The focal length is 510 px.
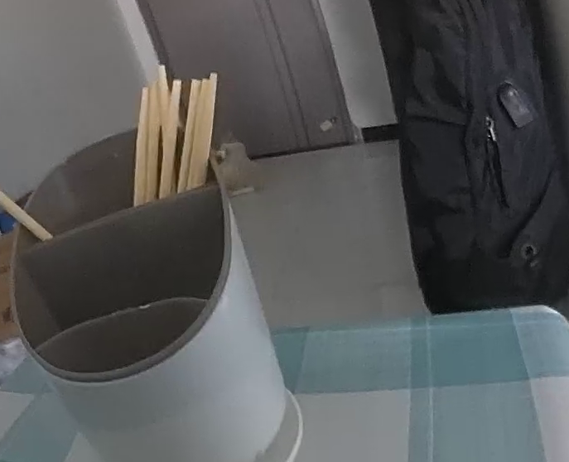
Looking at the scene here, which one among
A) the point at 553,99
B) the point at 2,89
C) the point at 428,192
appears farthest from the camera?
the point at 2,89

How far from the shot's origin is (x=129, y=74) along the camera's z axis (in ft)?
7.571

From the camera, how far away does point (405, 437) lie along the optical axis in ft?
0.820

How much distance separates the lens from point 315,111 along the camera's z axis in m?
2.513

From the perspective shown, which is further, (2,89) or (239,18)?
(239,18)

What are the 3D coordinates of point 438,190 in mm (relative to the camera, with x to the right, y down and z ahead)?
(145, -44, 472)

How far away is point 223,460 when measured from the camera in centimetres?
21.1

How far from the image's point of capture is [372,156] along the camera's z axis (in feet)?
7.385

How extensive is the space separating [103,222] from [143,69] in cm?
244.9

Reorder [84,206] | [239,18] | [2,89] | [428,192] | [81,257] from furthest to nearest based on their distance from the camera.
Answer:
[239,18] > [2,89] > [428,192] > [84,206] > [81,257]

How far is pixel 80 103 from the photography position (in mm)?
1879

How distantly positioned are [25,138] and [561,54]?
5.156 ft

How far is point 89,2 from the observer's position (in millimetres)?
2044

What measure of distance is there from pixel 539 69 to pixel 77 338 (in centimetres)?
42.6

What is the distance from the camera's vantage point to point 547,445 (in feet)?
0.724

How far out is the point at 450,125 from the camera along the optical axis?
432mm

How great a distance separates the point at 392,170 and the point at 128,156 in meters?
1.865

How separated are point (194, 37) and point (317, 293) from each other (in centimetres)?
171.6

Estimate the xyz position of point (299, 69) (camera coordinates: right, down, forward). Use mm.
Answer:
(96, -796, 2432)

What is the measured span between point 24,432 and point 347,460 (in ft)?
0.765

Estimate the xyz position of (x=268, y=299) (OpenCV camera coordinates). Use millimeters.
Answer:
(-40, 171, 1277)

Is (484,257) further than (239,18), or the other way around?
(239,18)

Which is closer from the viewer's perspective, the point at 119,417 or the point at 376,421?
the point at 119,417
